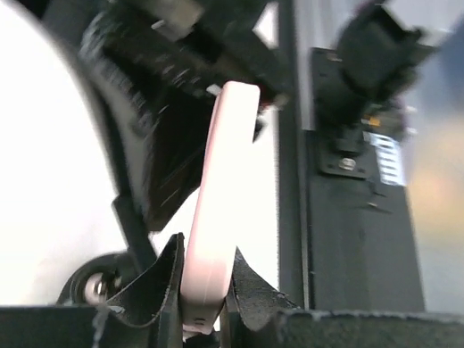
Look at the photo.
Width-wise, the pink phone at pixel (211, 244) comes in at 1 cm.
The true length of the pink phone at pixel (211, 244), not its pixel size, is 8 cm.
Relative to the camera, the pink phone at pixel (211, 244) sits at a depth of 9 cm.
